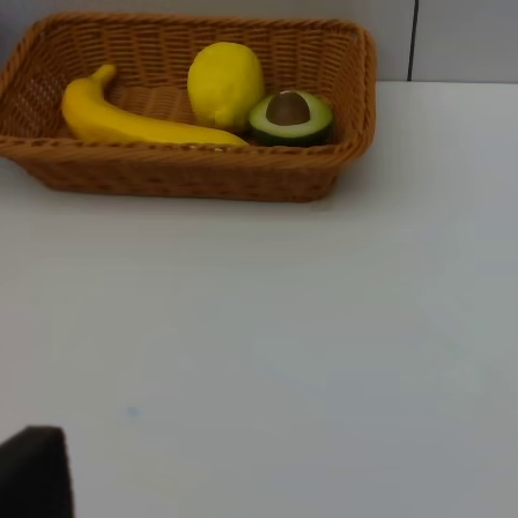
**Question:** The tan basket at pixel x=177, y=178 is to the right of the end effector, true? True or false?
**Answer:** False

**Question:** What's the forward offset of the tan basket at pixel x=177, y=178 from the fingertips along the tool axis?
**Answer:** Approx. 41.4 cm

